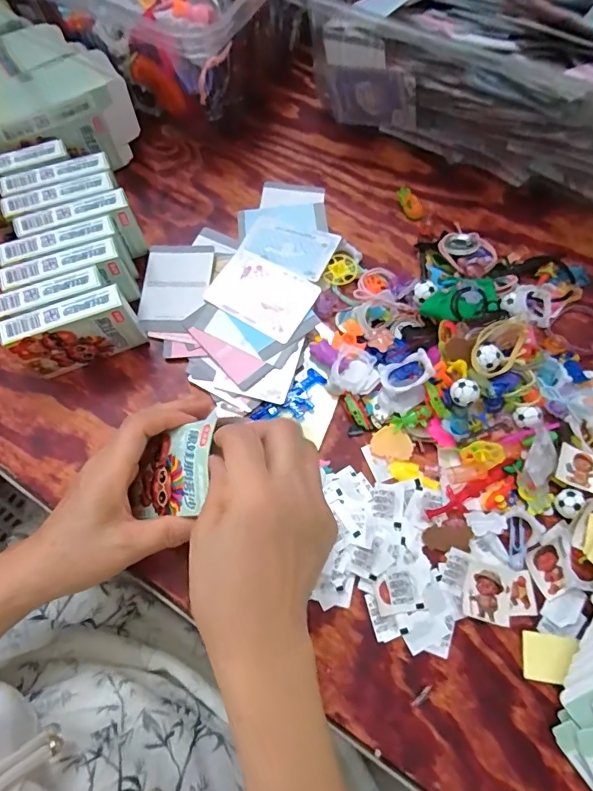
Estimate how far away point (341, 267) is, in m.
0.43
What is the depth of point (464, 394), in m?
0.36
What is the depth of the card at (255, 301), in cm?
42.1
